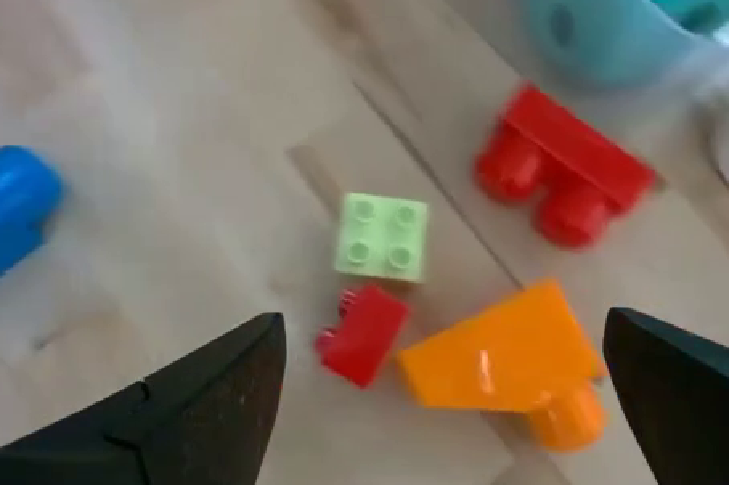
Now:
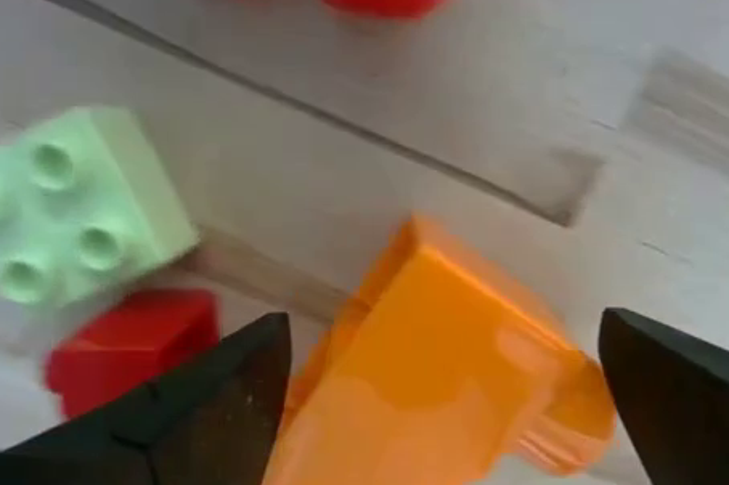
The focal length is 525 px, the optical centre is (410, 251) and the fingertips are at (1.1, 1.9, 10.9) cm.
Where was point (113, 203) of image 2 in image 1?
[416, 244]
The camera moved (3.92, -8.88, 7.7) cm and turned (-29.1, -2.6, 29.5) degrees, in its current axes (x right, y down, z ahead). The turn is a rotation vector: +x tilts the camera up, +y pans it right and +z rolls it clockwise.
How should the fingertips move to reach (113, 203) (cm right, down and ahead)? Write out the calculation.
In image 1: (416, 244)
Lens distortion: small
With the camera's turn undone = (416, 244) rotated by (29.1, 2.6, -29.5) degrees = (362, -46)
Disparity in x = 362 - 113 = 249 px
Pixels from centre = 362 - 410 = -48 px
Depth = (focal length * move right - pixels from centre * move ahead) / disparity = (525 * 3.92 - (-48) * 7.7) / 249 = (2058 - (-369.6)) / 249 = 2427.6 / 249 = 9.7 cm
Right of the camera = (x - centre x) * depth / focal length = (113 - 410) * 9.7 / 525 = -5.5 cm
Down from the camera = (y - centre y) * depth / focal length = (203 - 251) * 9.7 / 525 = -0.9 cm
From the fingertips = (right, down, depth) - fingertips = (-5.5, -0.9, 9.7) - (1.1, 1.9, 10.9) = (-6.6, -2.8, -1.2) cm
Between the fingers? no
